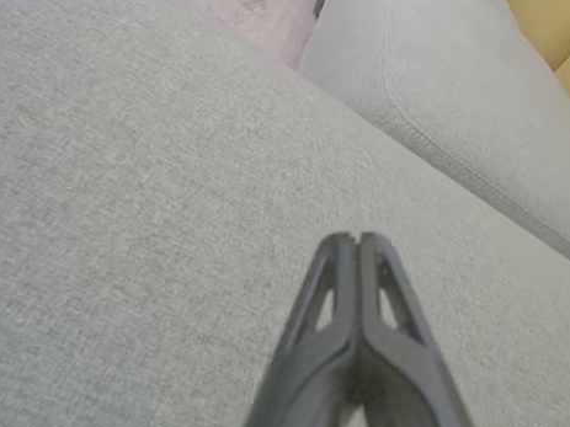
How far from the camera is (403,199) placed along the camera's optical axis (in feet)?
1.13

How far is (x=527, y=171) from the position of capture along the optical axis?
2.149 feet

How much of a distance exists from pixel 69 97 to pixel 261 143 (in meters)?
0.09

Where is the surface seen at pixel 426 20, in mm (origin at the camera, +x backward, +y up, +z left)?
(-867, 286, -209)

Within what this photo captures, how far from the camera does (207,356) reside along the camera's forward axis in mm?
192

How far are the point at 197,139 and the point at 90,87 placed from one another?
0.155ft

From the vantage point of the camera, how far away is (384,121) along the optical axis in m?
0.61

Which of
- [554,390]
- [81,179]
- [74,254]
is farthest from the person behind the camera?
[554,390]

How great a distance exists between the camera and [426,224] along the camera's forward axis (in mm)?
336

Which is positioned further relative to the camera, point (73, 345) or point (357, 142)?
point (357, 142)

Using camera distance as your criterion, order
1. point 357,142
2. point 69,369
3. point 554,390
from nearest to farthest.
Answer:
point 69,369
point 554,390
point 357,142

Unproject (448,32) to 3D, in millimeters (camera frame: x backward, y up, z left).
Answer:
(-861, 268, -241)

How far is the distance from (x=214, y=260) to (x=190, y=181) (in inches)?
1.55

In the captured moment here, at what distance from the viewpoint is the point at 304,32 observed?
5.220ft

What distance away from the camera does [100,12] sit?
1.001ft

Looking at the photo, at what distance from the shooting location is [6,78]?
230 millimetres

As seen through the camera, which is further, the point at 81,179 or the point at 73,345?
the point at 81,179

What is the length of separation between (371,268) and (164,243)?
134mm

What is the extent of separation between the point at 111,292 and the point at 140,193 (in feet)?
0.15

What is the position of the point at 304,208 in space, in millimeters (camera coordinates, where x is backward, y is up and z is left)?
(-275, 2, -10)

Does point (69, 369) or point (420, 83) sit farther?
point (420, 83)

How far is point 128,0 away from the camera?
33.8cm

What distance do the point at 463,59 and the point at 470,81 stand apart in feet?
0.24
